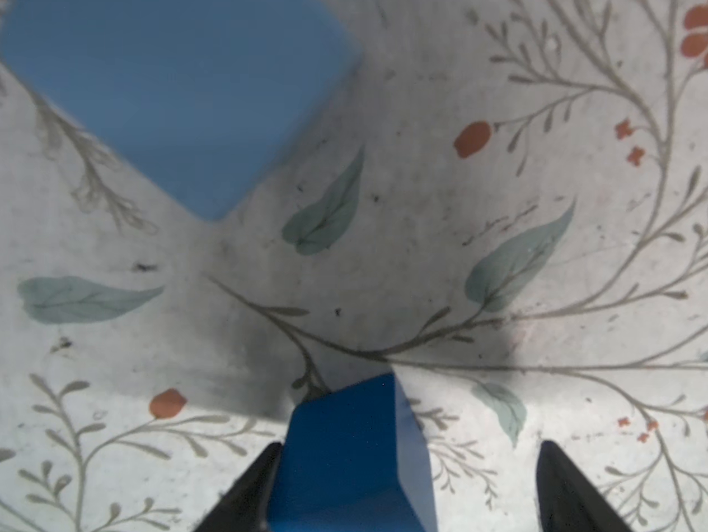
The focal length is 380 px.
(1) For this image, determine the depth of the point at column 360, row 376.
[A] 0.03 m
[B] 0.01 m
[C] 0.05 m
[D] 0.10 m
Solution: [D] 0.10 m
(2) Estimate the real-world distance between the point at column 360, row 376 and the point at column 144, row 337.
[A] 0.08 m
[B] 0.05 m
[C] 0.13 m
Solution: [B] 0.05 m
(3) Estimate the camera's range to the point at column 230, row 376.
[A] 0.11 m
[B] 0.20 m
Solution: [A] 0.11 m
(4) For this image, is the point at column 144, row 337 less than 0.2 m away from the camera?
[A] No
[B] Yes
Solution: [B] Yes
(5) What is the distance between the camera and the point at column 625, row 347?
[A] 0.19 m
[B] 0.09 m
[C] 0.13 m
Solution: [B] 0.09 m
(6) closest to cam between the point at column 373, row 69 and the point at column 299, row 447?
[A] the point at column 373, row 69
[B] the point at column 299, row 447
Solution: [A] the point at column 373, row 69
